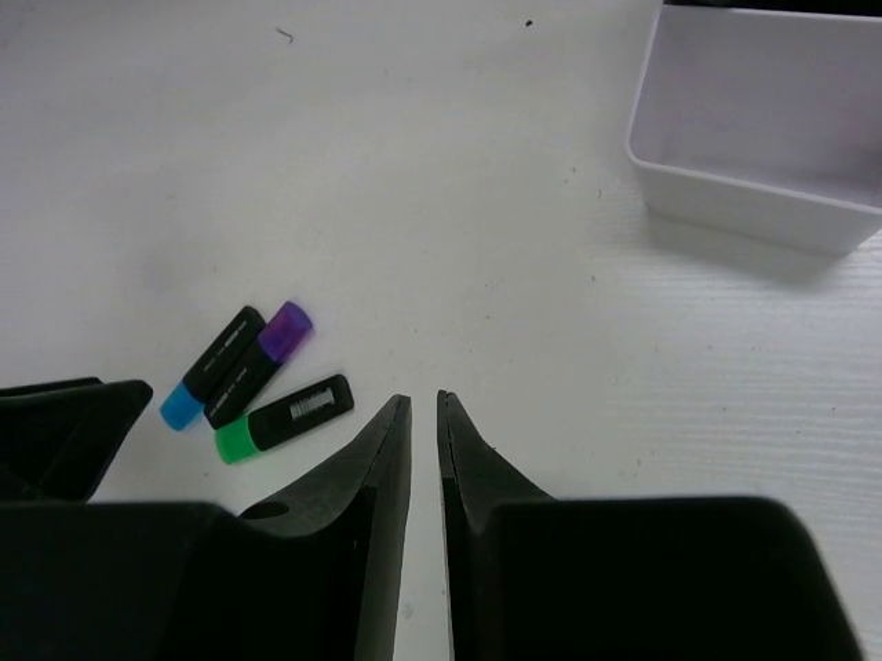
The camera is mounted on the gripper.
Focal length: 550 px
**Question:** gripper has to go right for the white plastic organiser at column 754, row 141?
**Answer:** Yes.

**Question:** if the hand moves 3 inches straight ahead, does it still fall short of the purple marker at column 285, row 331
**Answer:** Yes.

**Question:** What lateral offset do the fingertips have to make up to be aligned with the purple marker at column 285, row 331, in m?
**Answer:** Just about 0.093 meters left.

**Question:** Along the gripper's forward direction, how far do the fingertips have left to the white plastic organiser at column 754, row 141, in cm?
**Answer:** About 13.7 centimeters, forward only.

